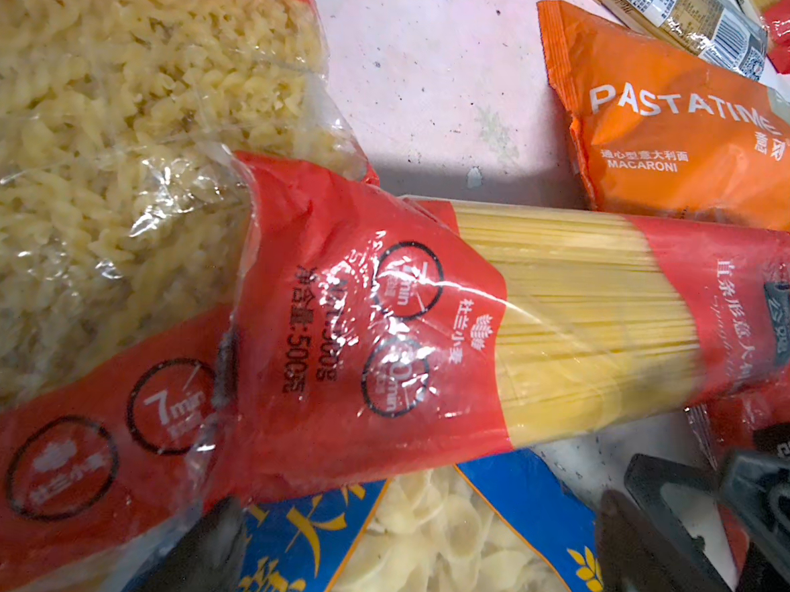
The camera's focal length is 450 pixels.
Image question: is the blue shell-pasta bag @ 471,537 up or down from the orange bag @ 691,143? Down.
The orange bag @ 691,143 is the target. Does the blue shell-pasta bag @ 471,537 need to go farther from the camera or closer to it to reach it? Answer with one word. Farther.
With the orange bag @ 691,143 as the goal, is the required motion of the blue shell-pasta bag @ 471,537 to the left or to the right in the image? Right.
